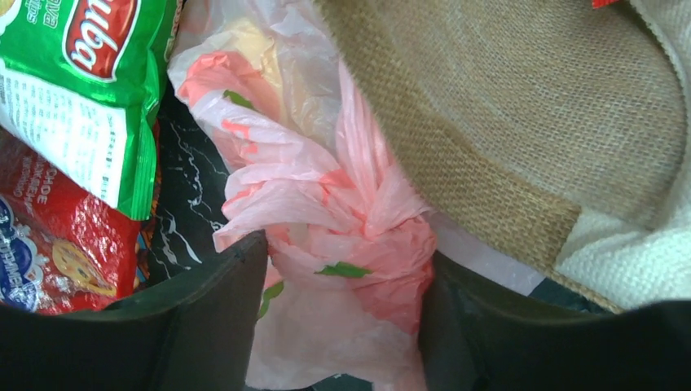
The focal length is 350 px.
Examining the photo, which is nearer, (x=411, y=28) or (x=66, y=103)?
(x=411, y=28)

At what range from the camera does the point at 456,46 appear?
0.479 feet

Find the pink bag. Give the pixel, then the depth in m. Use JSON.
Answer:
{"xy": [310, 204], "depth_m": 0.129}

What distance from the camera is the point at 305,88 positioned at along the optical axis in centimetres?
16.1

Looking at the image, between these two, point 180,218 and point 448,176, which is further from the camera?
point 180,218

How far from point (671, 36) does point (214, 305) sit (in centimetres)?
19.0

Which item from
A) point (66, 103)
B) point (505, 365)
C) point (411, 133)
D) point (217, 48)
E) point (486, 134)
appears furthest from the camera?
point (66, 103)

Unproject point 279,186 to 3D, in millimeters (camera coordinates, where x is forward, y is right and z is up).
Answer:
(135, -23, 5)

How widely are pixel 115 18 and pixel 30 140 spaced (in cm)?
10.3

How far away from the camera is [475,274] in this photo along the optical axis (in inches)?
3.78

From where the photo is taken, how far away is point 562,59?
6.04 inches

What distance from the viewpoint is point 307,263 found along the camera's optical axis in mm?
127

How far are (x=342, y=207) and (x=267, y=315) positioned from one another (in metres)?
0.06

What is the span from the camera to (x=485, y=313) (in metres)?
0.07

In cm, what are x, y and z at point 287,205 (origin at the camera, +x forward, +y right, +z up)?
(13.0, -1.9, -0.2)

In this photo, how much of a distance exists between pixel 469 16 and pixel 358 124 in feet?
0.25

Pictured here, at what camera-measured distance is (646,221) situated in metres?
0.11

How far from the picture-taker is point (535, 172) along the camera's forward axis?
0.13 metres
